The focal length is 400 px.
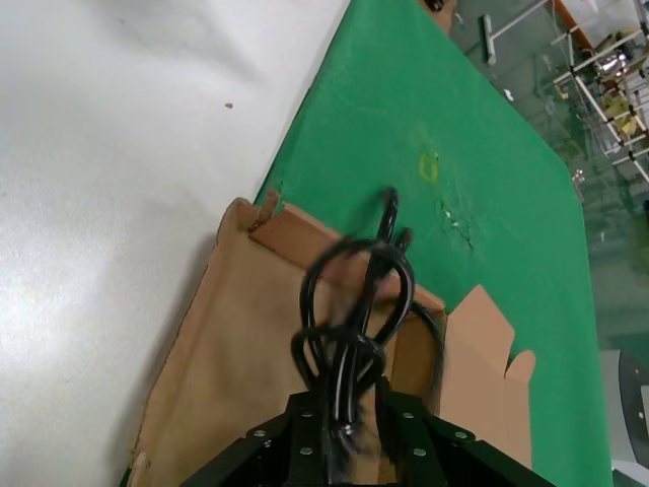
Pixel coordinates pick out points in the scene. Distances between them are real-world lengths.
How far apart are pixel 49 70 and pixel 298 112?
20.5cm

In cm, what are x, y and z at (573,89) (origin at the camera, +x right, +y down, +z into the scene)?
(237.5, -150.3, 378.2)

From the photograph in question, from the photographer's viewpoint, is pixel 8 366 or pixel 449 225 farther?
pixel 449 225

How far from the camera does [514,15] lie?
11.491 ft

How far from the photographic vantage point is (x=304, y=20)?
0.441 meters

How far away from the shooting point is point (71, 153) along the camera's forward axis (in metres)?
0.256

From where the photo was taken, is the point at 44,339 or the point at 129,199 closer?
the point at 44,339

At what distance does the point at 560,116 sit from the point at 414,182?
12.023 feet

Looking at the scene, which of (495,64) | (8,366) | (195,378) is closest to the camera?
(8,366)

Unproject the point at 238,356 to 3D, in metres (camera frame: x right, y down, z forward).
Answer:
(-0.061, 0.076, 0.274)

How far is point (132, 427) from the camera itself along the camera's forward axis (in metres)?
0.230

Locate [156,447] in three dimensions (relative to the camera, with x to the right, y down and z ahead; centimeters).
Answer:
(-9.6, 11.4, 22.2)

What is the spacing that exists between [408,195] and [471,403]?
0.223m

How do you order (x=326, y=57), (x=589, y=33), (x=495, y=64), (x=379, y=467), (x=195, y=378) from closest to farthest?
(x=195, y=378) < (x=379, y=467) < (x=326, y=57) < (x=495, y=64) < (x=589, y=33)

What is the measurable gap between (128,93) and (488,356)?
402 millimetres

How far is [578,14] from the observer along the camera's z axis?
3.750 m

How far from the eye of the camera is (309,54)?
428mm

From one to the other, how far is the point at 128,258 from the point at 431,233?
0.318 metres

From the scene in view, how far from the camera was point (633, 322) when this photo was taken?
115.37 inches

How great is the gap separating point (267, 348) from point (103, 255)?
4.94 inches

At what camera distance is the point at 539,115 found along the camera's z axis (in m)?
3.147

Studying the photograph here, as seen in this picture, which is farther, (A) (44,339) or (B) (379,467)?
(B) (379,467)

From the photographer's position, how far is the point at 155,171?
286mm
